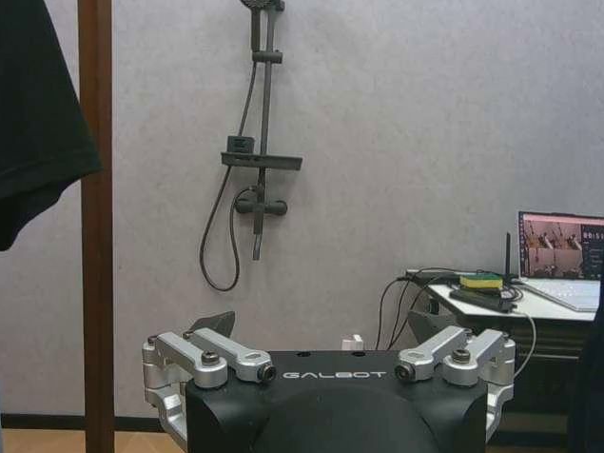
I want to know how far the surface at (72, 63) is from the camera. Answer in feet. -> 4.4
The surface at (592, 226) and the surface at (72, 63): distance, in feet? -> 6.4
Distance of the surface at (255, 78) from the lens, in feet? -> 4.5
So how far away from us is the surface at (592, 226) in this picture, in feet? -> 4.3
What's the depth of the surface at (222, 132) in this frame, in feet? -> 4.6
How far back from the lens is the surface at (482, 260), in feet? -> 4.9
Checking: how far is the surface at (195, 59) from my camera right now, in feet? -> 4.5
